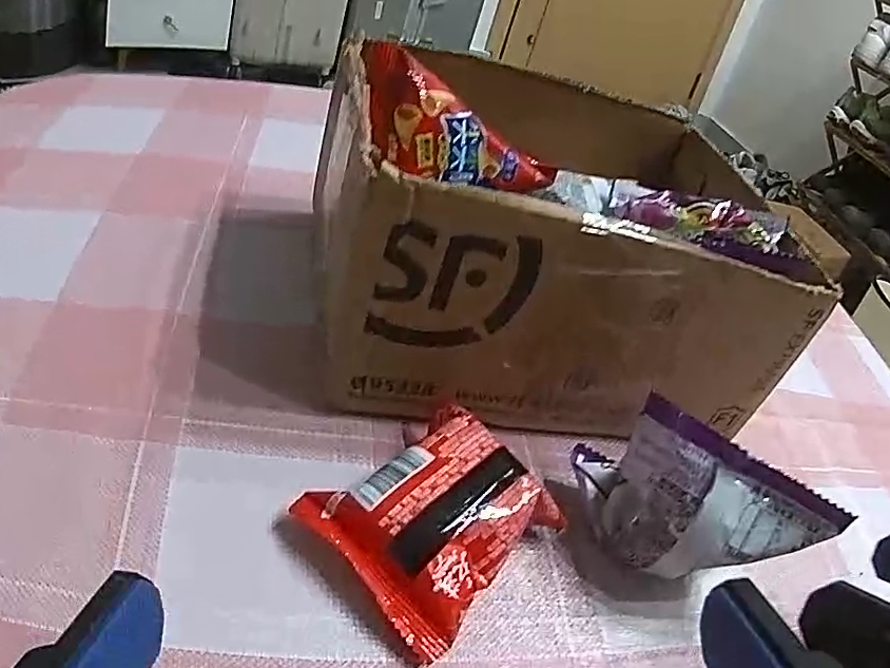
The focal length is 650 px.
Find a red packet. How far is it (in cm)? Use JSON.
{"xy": [428, 532], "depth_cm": 20.0}
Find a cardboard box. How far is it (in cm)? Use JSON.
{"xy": [528, 312], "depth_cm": 22.7}
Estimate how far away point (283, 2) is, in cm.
146.9
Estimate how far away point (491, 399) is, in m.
0.259
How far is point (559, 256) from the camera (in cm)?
21.0
